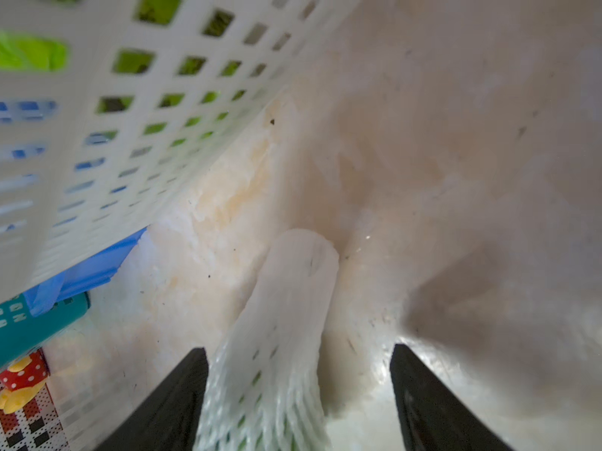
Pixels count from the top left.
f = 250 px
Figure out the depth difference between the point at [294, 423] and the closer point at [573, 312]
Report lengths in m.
0.038
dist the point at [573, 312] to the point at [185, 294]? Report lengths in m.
0.207
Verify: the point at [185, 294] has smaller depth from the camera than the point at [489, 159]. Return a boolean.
false
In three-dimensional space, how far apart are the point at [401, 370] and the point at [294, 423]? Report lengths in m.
0.060
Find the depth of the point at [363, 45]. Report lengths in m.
0.096
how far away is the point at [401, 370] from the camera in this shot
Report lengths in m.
0.091
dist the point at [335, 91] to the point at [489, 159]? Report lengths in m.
0.060
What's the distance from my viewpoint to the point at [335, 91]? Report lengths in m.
0.104
